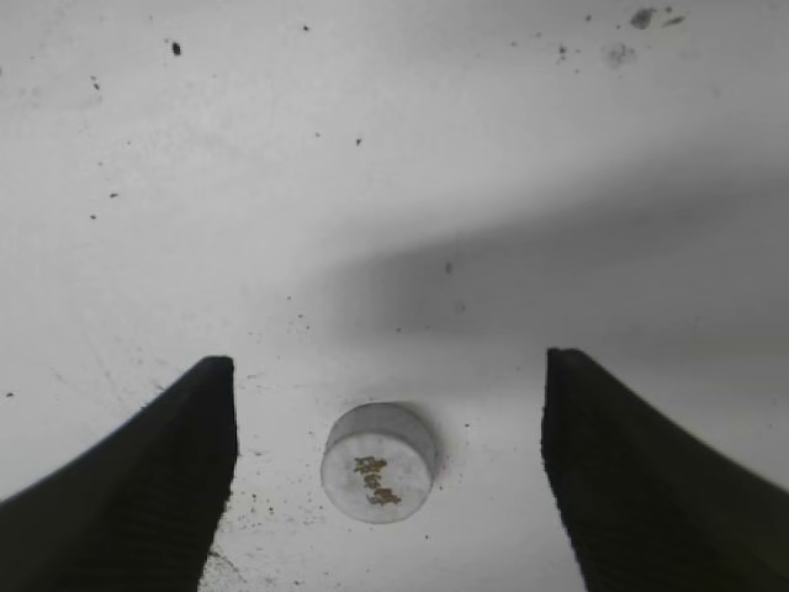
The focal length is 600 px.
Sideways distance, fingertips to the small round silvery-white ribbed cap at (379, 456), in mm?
3 mm left.
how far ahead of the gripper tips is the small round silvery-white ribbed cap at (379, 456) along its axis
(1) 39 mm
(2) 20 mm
(2)
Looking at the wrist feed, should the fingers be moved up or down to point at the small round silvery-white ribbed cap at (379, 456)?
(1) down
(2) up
(1)
